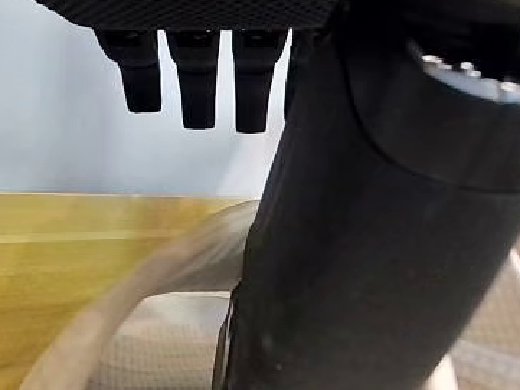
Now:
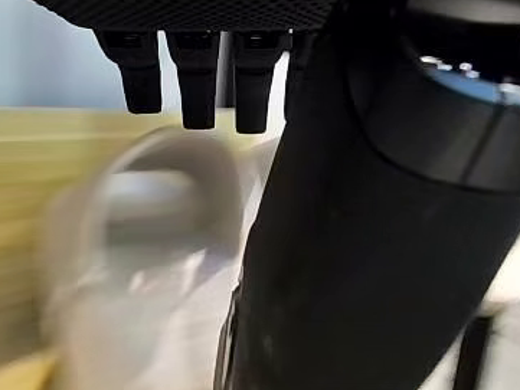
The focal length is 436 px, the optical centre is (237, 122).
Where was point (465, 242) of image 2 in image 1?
on the gripper
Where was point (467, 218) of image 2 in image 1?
on the gripper
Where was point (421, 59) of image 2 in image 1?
on the gripper
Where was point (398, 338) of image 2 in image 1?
on the gripper
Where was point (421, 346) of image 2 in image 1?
on the gripper
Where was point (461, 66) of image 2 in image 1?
on the gripper
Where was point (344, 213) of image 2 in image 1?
on the gripper
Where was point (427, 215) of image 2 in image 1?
on the gripper
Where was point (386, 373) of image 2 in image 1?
on the gripper
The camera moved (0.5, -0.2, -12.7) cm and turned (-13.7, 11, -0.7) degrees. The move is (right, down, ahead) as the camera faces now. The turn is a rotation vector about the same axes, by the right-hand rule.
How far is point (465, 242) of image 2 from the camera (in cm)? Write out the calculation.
In image 1: it moves with the camera, so can't triangulate
Depth by eye: about 6.4 cm
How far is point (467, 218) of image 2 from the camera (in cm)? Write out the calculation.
In image 1: it moves with the camera, so can't triangulate
Depth by eye: about 6.2 cm
